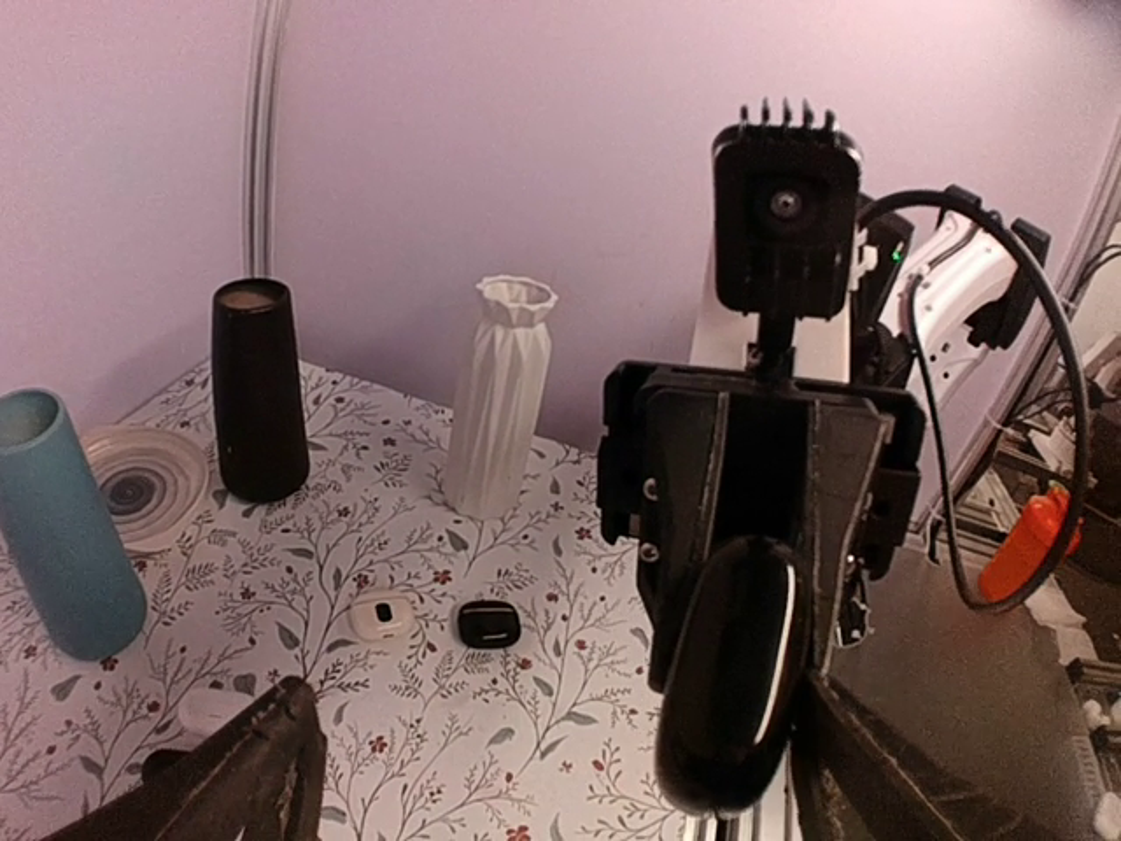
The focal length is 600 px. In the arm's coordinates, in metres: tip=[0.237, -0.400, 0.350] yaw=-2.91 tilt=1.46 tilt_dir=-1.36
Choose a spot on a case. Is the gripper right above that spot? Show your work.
Case: pixel (736, 675)
Where the gripper would land: below the picture
Error right in the picture ≈ 0.024 m
Error up in the picture ≈ -0.002 m
Picture right, in the arm's axes = (cos(yaw), sin(yaw)) = (cos(-2.91), sin(-2.91)) = (-0.973, -0.230)
Picture up, in the arm's axes = (-sin(yaw), cos(yaw)) = (0.230, -0.973)
Move = error right · picture right + error up · picture up = 0.024 · (-0.973, -0.230) + (-0.002) · (0.230, -0.973) = (-0.024, -0.004) m
Target = tip + move = (0.237, -0.400) + (-0.024, -0.004) = (0.213, -0.404) m
Length of the move = √((-0.024)² + (-0.004)²) = 0.024 m
Lined up (within 0.02 m)? 0.024 ≥ 0.02, so no
